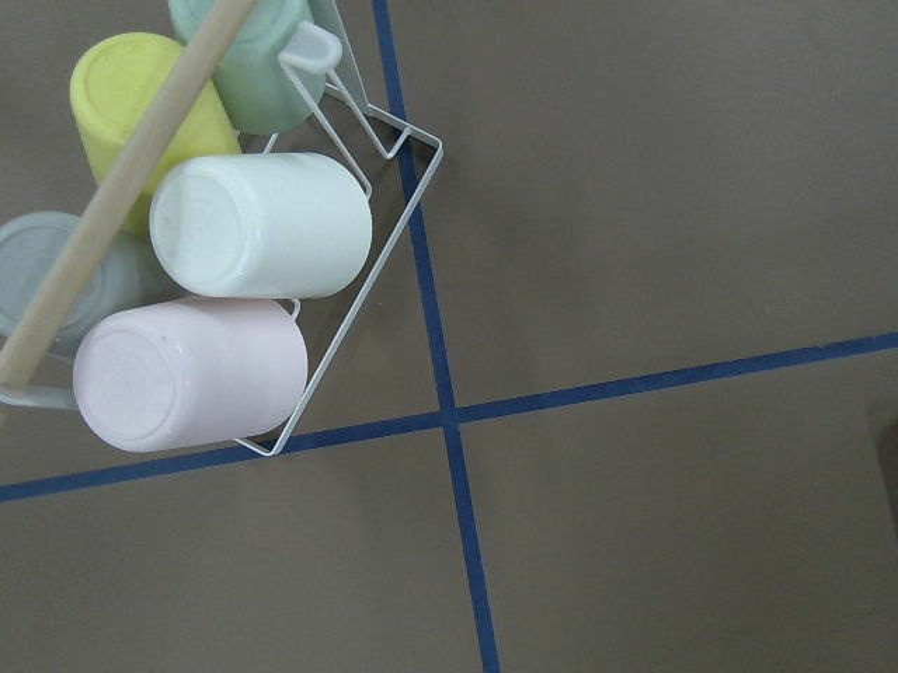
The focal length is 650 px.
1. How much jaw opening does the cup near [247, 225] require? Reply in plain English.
The cup near [247, 225] is roughly 0.061m across.
